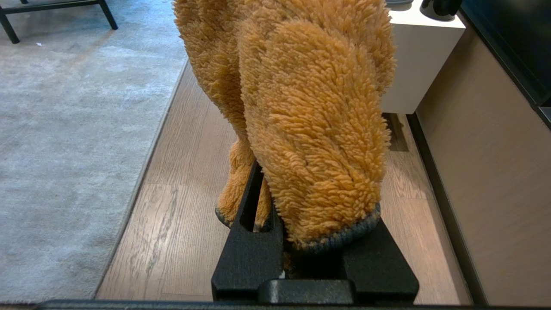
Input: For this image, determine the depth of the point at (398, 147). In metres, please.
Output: approximately 0.986 m
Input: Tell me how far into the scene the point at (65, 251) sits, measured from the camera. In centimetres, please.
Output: approximately 69.3 cm
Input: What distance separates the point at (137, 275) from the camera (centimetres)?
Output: approximately 68.0 cm
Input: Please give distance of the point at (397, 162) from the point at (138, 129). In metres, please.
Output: approximately 0.898 m
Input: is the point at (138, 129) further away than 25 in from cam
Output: yes
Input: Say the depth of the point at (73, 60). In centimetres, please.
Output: approximately 116.2 cm
